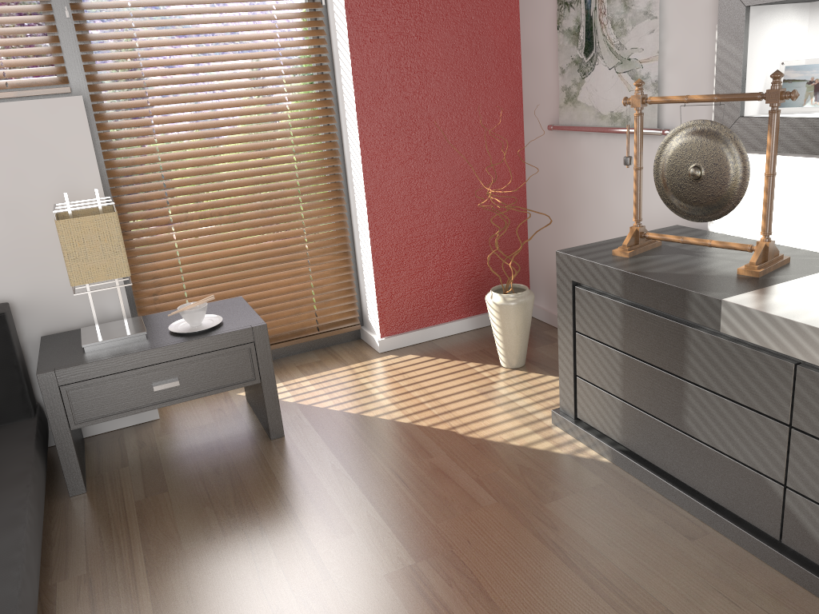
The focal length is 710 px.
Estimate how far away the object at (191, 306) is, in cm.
237.2
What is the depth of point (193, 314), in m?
2.365
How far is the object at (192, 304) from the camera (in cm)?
239.4
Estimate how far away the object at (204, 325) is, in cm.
240.9
